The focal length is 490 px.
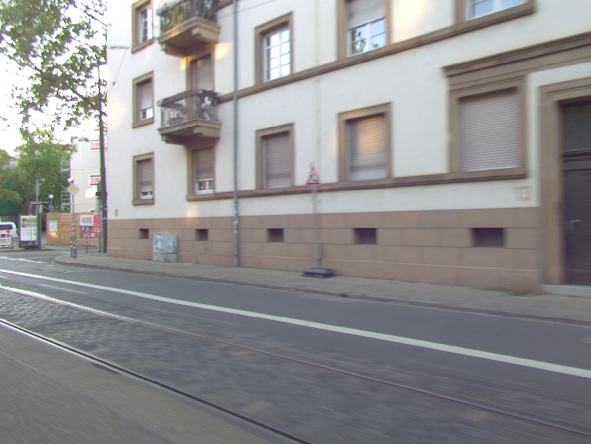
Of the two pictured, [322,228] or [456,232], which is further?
[322,228]

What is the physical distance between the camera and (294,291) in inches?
450

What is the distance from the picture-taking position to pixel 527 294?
362 inches

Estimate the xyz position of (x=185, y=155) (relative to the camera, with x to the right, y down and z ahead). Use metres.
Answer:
(-4.04, -2.40, 18.75)

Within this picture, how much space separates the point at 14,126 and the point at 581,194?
26.3 meters

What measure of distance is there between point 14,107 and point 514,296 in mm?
26035

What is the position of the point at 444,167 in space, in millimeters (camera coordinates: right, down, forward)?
(3361, -1177, 10833)

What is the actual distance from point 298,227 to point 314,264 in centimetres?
120

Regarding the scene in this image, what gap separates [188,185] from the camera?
18.6m

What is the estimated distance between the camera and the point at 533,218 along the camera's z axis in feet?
30.8

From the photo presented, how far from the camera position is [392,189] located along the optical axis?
11.9 m

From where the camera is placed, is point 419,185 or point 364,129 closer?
point 419,185

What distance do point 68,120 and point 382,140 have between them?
25927mm

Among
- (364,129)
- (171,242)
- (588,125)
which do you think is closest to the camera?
(588,125)

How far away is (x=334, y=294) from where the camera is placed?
34.9 ft

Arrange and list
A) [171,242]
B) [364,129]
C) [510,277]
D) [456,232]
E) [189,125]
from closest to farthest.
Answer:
[510,277], [456,232], [364,129], [189,125], [171,242]

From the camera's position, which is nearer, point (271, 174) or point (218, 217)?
point (271, 174)

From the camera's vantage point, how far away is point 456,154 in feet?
35.0

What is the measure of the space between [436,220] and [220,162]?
8558 mm

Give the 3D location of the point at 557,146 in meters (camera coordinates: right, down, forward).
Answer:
(5.03, -1.41, 9.08)

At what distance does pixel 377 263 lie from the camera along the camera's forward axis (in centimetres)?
1222

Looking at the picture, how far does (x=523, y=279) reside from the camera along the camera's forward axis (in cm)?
950

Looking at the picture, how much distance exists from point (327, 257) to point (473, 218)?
4.43m
